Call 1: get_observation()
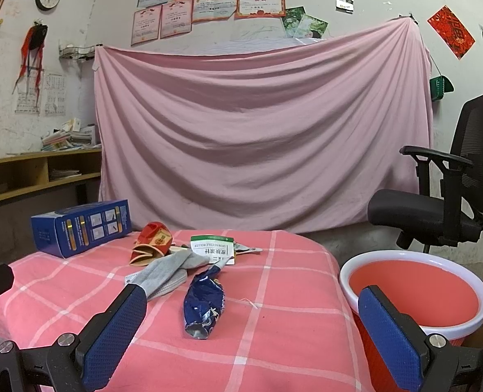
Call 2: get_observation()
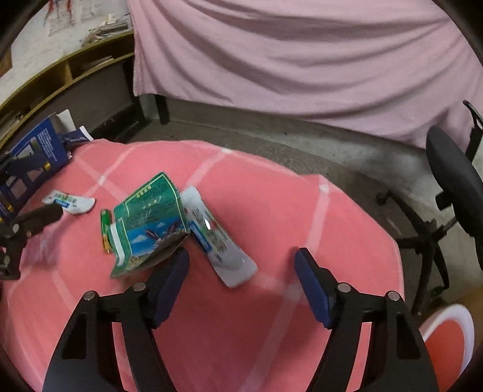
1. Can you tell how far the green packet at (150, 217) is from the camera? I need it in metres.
0.119 metres.
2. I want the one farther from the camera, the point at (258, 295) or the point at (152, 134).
The point at (152, 134).
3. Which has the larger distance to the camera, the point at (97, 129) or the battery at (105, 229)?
The point at (97, 129).
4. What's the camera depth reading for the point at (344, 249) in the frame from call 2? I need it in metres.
0.113 metres.
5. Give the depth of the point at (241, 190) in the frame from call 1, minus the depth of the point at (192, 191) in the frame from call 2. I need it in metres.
1.064 metres.
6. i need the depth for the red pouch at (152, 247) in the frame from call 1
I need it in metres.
0.358 metres.
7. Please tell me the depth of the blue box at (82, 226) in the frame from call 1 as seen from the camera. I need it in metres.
0.381 metres.
